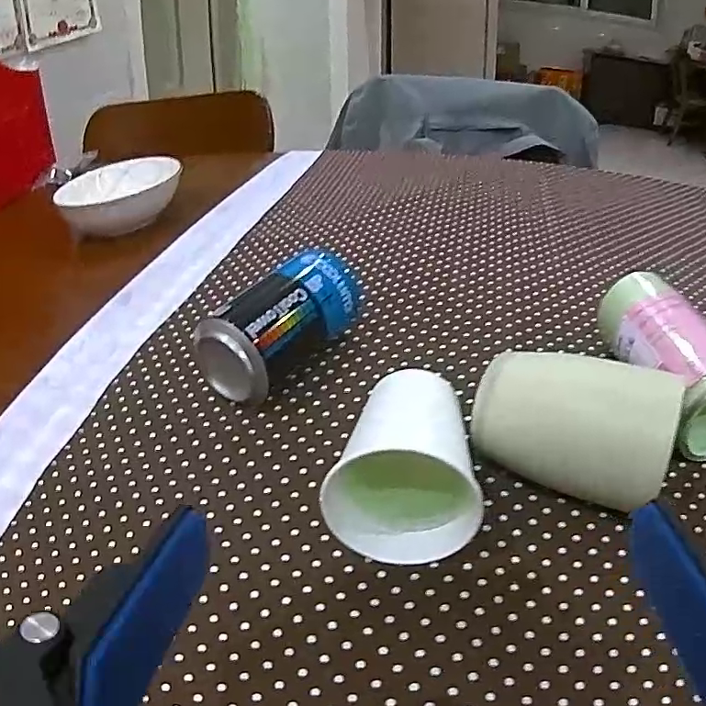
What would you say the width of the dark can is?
2.3 inches
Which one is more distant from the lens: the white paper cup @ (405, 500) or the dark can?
The dark can
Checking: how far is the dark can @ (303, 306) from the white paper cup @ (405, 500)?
6.1 inches
